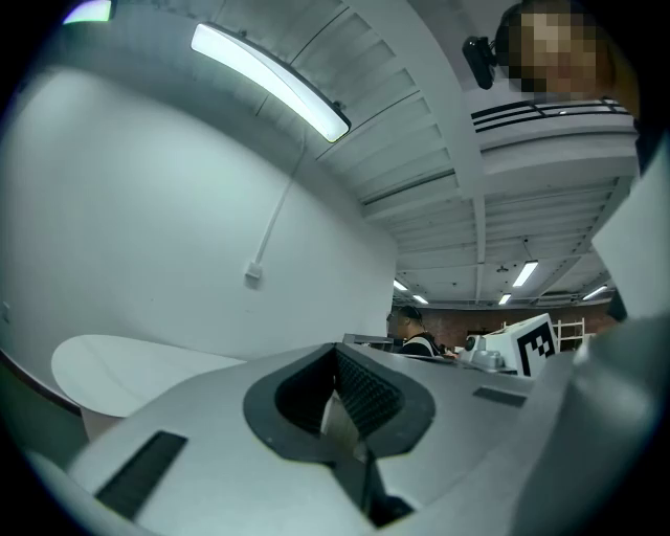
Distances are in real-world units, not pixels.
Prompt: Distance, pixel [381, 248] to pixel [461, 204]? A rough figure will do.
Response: 1.3 meters

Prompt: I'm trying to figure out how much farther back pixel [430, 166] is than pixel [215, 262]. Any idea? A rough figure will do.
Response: 0.5 meters

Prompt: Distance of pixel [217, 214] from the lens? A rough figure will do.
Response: 0.9 meters

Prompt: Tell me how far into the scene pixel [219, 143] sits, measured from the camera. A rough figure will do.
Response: 0.8 meters

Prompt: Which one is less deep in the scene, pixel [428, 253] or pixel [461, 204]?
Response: pixel [461, 204]

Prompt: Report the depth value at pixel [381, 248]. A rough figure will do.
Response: 2.4 meters

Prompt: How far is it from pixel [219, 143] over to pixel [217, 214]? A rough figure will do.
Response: 0.6 meters

